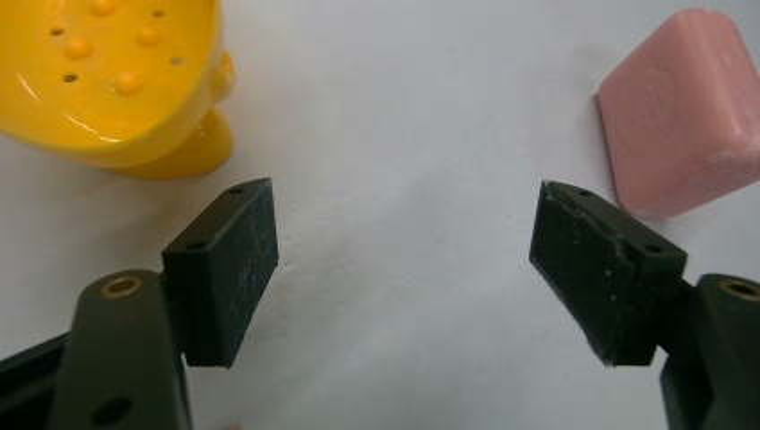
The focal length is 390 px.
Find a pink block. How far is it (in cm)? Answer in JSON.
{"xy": [680, 94], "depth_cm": 14.8}
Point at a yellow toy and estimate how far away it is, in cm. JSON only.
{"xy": [117, 72], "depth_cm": 12.6}
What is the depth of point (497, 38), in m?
0.207
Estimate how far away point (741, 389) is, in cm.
5.1
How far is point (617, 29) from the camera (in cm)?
23.2
